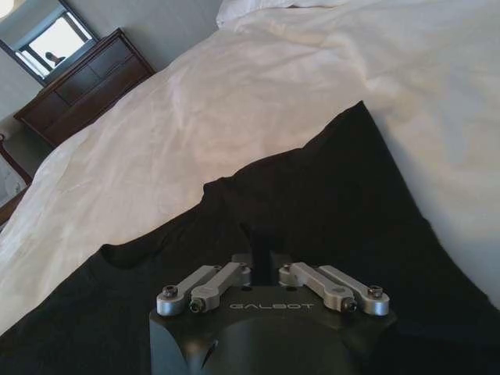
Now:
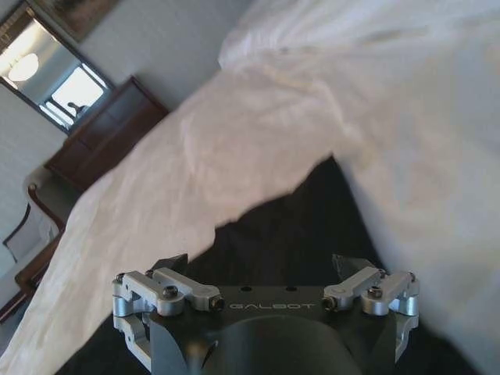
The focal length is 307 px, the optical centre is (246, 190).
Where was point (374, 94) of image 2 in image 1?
[408, 48]
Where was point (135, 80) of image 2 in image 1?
[122, 34]
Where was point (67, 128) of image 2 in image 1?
[43, 78]
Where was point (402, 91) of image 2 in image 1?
[448, 42]
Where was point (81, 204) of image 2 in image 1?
[52, 158]
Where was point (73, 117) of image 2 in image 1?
[51, 68]
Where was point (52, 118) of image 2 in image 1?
[28, 66]
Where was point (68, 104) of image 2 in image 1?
[46, 54]
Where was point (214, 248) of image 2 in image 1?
[201, 206]
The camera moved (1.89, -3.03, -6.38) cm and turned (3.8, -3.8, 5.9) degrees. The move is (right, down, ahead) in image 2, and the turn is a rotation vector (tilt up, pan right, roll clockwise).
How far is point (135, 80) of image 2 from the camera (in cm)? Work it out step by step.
Match in image 1: (122, 34)
Lens distortion: small
Without the rotation = (122, 34) rotated by (-3.8, 3.8, -5.9) degrees = (135, 74)
Parallax in y = 74 − 80 = -6 px, too small to triangulate
Depth by eye ≈ 271.2 cm
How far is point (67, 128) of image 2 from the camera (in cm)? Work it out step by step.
Match in image 1: (43, 78)
Lens distortion: small
Without the rotation = (43, 78) rotated by (-3.8, 3.8, -5.9) degrees = (66, 124)
Parallax in y = 124 − 128 = -4 px, too small to triangulate
Depth by eye ≈ 308.3 cm
